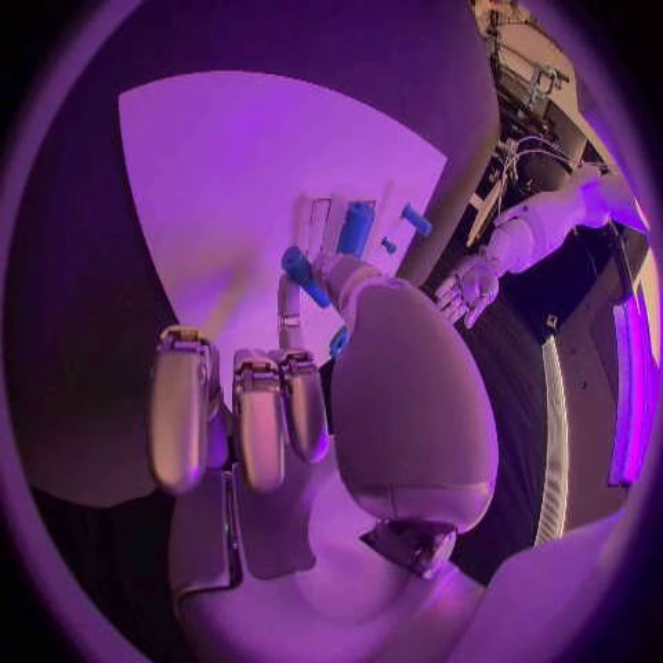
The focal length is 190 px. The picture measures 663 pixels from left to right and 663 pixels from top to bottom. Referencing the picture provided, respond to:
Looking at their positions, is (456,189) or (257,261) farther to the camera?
(456,189)

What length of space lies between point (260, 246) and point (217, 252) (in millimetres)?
35

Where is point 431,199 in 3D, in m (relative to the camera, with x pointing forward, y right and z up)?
(0.289, 0.198, 0.199)

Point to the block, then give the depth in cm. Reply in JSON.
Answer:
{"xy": [358, 225], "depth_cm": 15.5}

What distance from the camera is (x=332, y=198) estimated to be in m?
0.14

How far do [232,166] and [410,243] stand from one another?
356 millimetres

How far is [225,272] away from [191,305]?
0.114ft

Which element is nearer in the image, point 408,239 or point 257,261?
point 257,261

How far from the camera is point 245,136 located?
80 mm

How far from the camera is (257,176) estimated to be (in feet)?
0.33

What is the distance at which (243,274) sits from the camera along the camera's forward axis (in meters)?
0.14

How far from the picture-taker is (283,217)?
0.445 feet

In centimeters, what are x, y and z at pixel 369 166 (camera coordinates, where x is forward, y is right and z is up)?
(15.5, 4.2, 12.9)

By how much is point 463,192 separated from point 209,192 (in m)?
0.61

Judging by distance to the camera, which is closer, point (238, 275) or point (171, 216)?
point (171, 216)

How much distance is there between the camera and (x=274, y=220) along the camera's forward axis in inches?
5.17

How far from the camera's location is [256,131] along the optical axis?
8.2 centimetres

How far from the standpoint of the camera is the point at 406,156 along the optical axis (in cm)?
17.5
